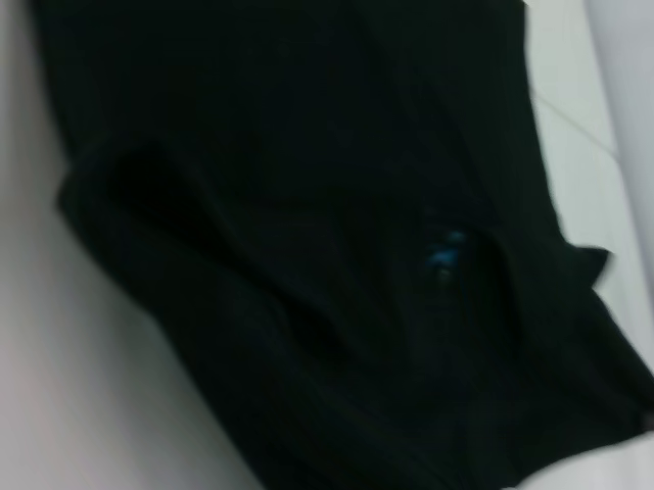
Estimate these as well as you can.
Question: How far off is the spot at x=632, y=75 from whoever took this picture?
Answer: 0.783 m

Question: how far past the spot at x=134, y=386 is the spot at x=597, y=202, depth-wise
Answer: 0.485 m

Question: Determine whether the spot at x=134, y=443 is positioned at a distance of less than 0.3 m from the camera. (yes/no)
Answer: yes

Question: What distance separates the spot at x=22, y=208 from the camera?
Answer: 0.193 m

Question: Tell me the distance from the viewpoint to the spot at x=36, y=353.
Answer: 0.187 m

